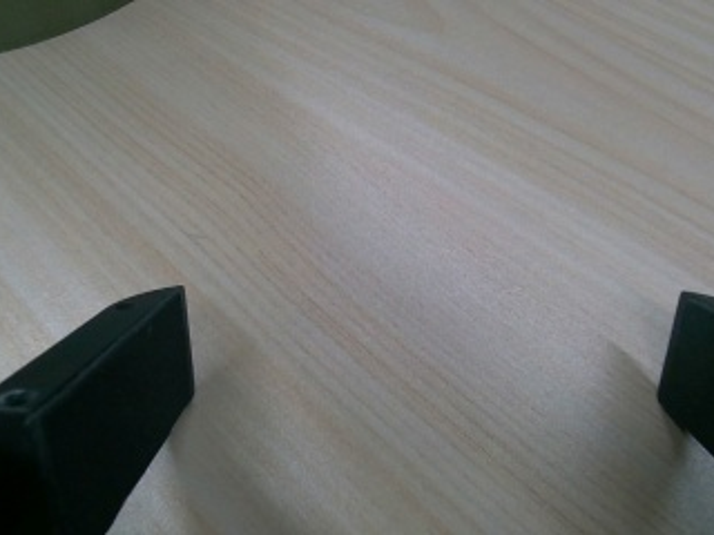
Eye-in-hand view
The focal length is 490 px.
please estimate depth for the point at (413, 188)
[inches] Roughly is fine.
I'd say 5 inches.

Which is farther out, the point at (449, 380) or the point at (512, 172)?
The point at (512, 172) lies farther out.

From the camera, how far is the point at (599, 462)? [inches] Roughly is fine.
The point at (599, 462) sits about 4 inches away.

The point at (471, 297) is it farther from camera than the point at (206, 88)?
no

What distance is there between the point at (206, 88) and the point at (512, 172)? [inches] Roughly is fine.
Estimated: 3 inches.

At what distance from the camera does the point at (471, 478) appear? [inches] Roughly is fine.
Estimated at 4 inches.

Between the point at (449, 380) and the point at (413, 188), what's the distance? [inches] Roughly is fine.
Best guess: 2 inches.

